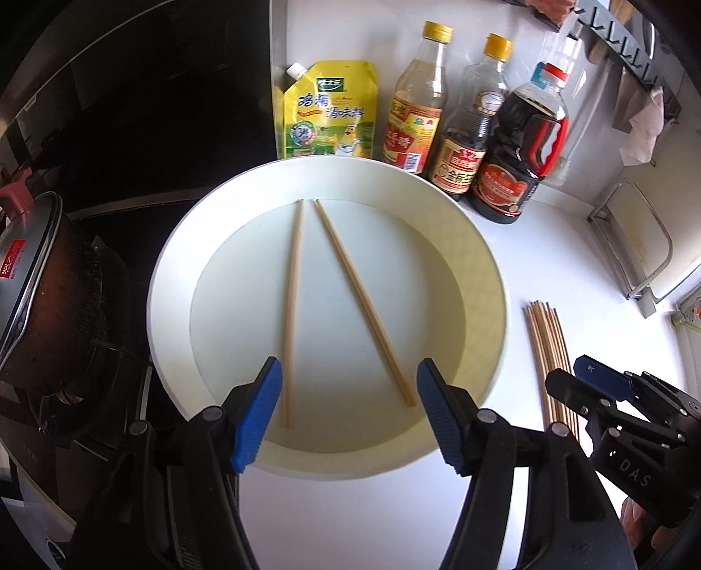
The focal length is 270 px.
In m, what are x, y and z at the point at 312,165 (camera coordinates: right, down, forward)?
(-0.040, -0.138, 0.265)

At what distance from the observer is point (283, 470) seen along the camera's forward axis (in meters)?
0.12

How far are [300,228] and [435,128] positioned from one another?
211mm

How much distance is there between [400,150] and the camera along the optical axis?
306 mm

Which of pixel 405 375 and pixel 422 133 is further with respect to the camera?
pixel 422 133

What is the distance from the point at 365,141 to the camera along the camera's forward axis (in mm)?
336

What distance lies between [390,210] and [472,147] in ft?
0.47

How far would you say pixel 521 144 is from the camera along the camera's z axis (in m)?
0.26

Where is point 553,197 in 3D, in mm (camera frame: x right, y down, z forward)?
(415, -196, 407)

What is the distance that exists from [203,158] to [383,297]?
0.959 feet

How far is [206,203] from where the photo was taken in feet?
0.72

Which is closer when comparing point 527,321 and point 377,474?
point 377,474

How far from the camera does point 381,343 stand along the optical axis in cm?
22.3

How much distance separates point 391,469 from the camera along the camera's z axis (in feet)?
0.41

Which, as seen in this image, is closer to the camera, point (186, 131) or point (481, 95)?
point (481, 95)

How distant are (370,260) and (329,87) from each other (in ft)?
0.81

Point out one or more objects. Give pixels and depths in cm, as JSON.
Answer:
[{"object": "white basin", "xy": [491, 268], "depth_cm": 21.3}, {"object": "round white plate", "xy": [482, 246], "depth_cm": 22.2}]

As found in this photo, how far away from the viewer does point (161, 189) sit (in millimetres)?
317
